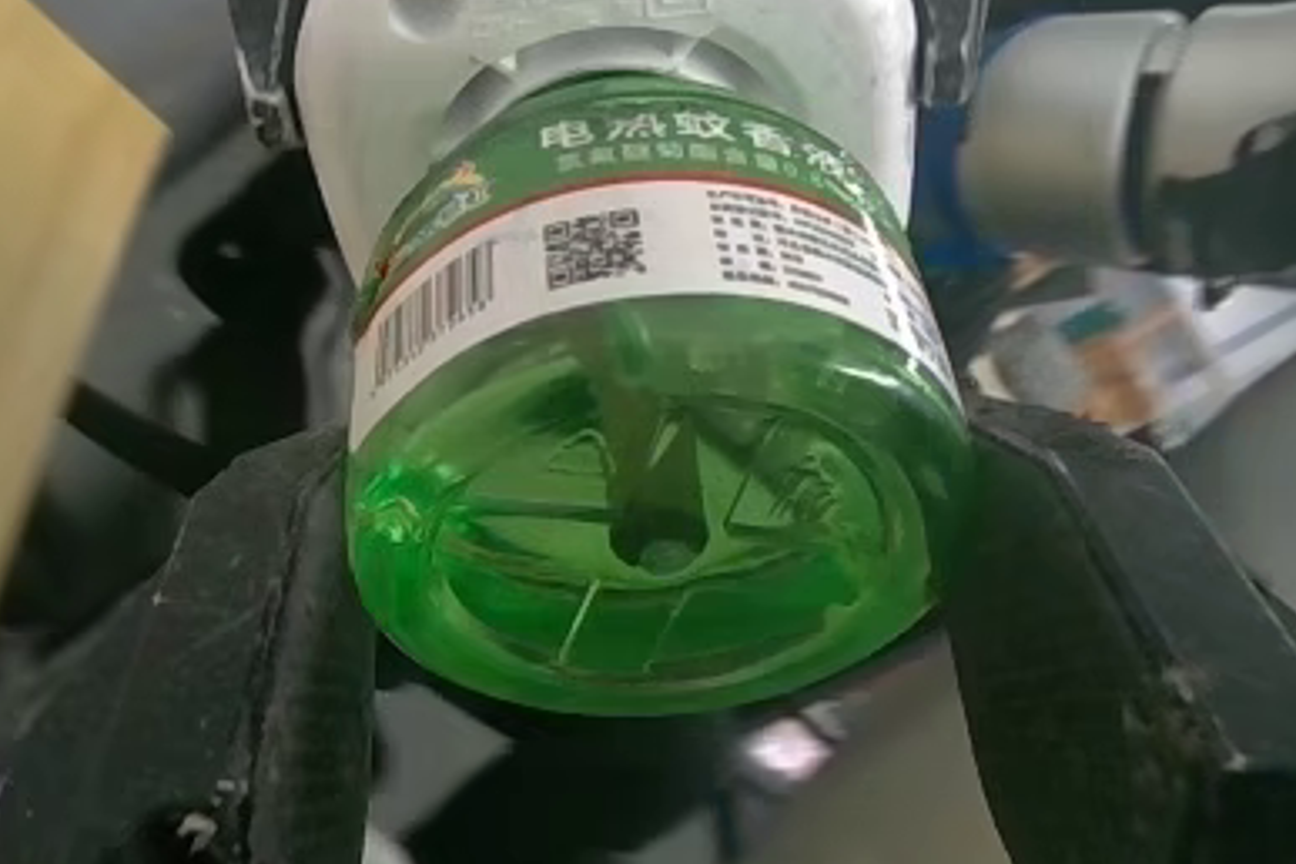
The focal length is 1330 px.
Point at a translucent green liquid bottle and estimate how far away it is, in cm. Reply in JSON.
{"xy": [658, 430], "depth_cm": 7.7}
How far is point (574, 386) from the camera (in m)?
0.075
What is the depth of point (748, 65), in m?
0.112
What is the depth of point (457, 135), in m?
0.117
